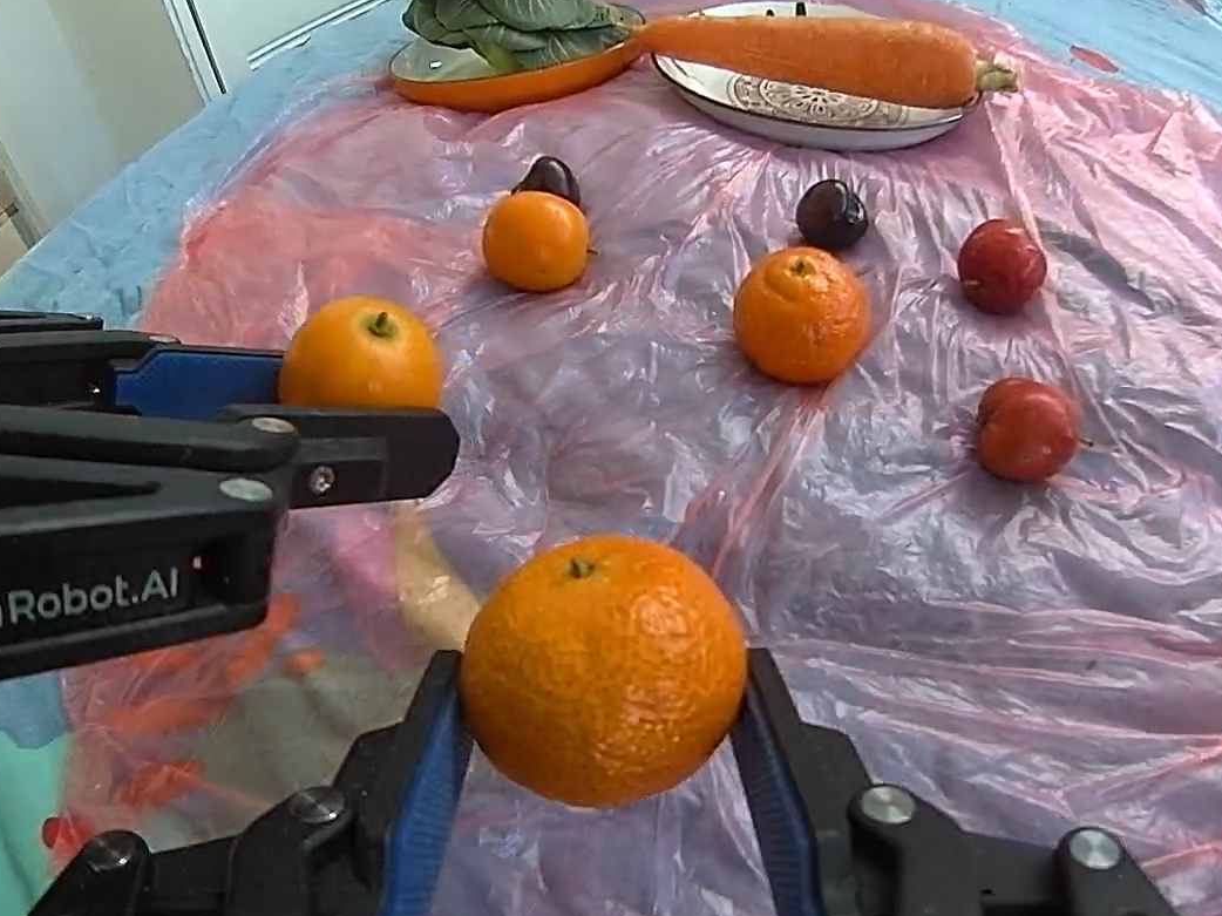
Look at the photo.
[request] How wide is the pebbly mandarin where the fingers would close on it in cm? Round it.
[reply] 4 centimetres
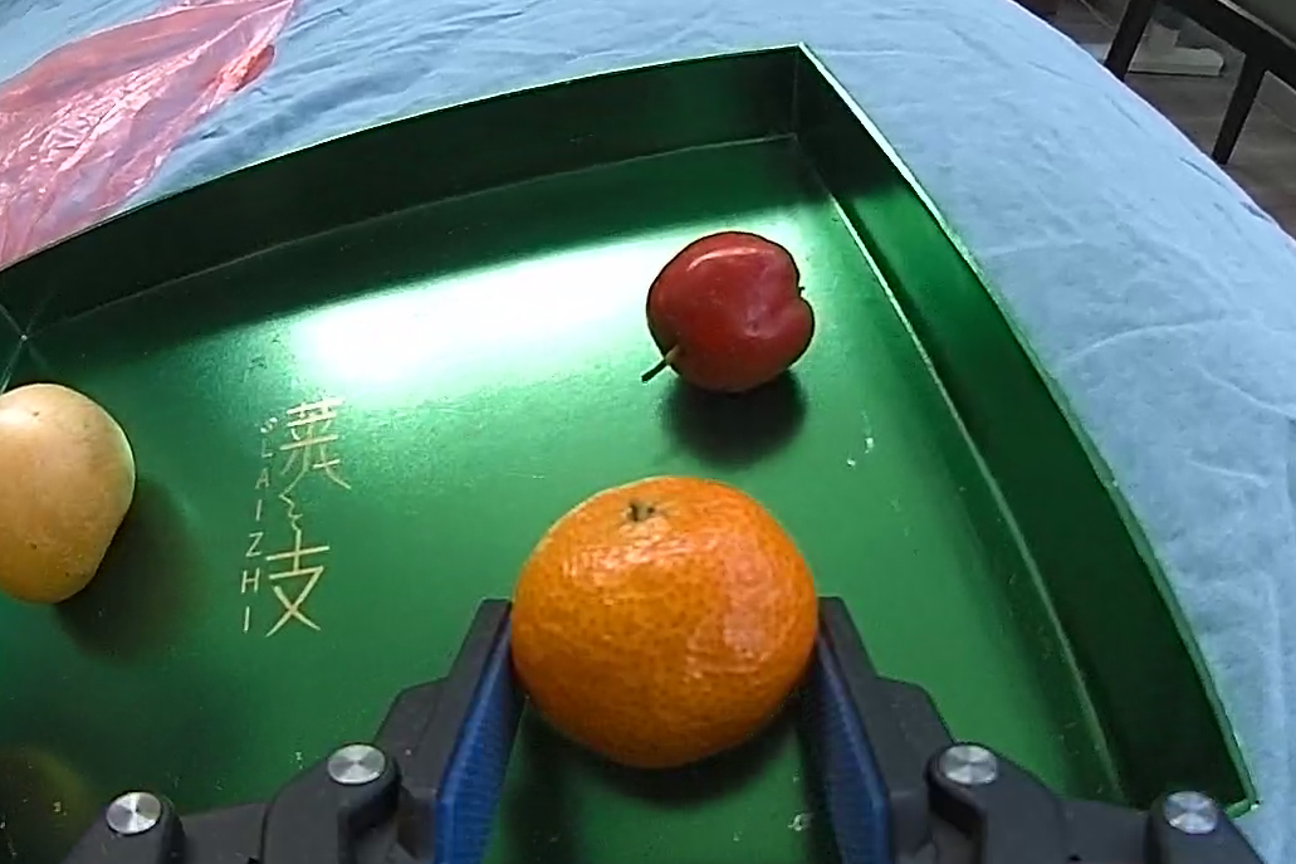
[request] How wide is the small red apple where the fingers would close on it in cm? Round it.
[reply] 3 centimetres
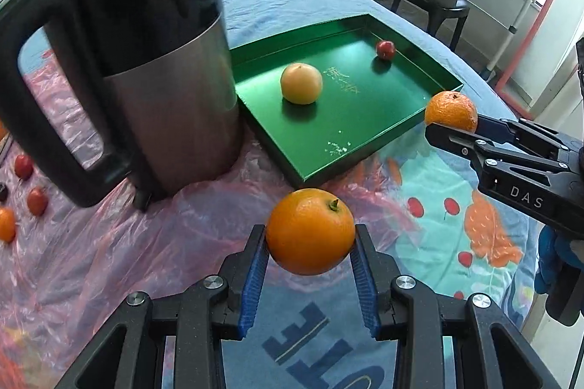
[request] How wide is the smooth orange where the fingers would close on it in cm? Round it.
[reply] 4 centimetres
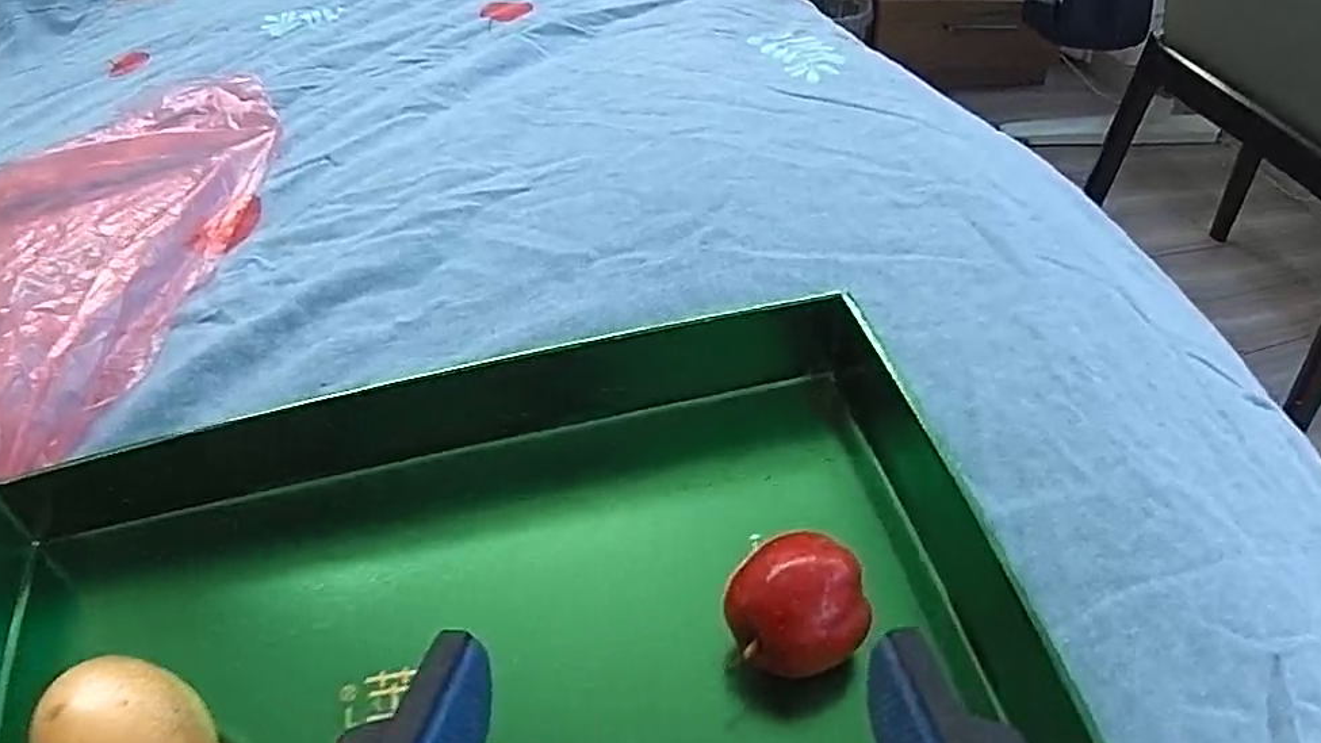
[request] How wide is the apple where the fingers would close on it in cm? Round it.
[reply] 3 centimetres
